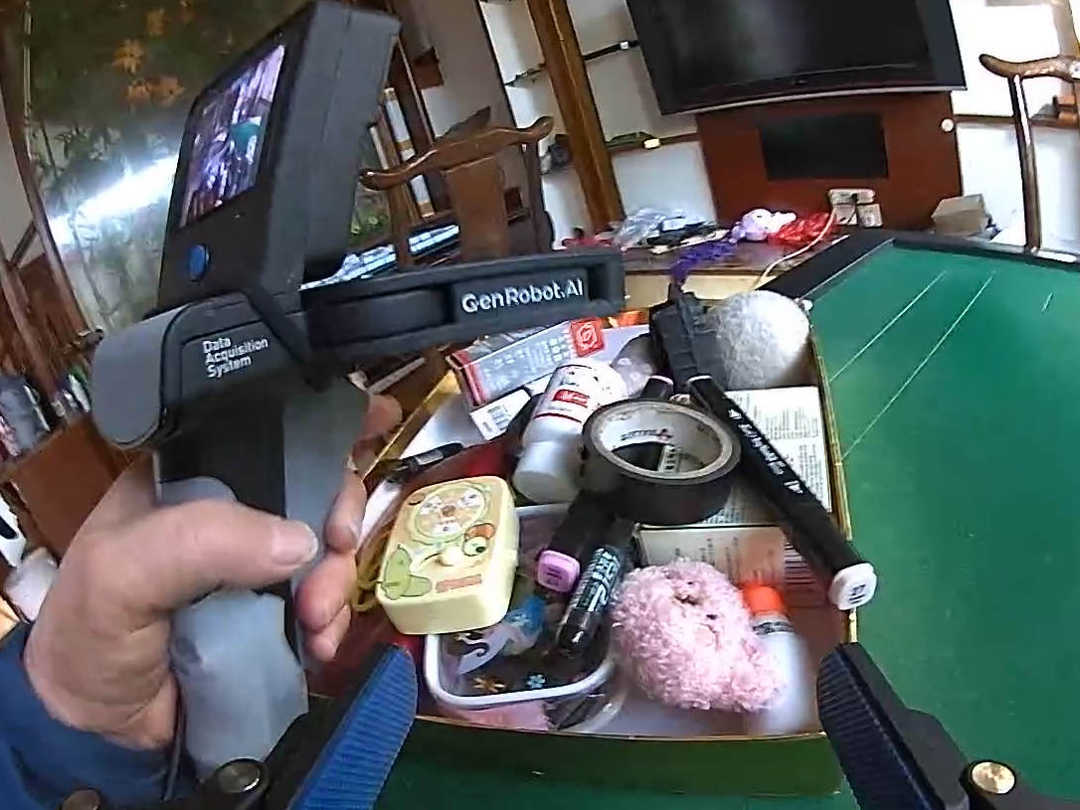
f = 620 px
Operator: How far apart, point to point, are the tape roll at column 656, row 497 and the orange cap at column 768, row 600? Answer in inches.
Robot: ~2.0 in
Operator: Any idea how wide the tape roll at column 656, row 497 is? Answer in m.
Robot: ~0.053 m
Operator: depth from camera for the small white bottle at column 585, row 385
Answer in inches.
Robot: ~10.3 in
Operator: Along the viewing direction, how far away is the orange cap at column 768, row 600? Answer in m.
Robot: ~0.199 m
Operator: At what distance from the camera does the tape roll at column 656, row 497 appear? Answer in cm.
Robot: ~20.2 cm
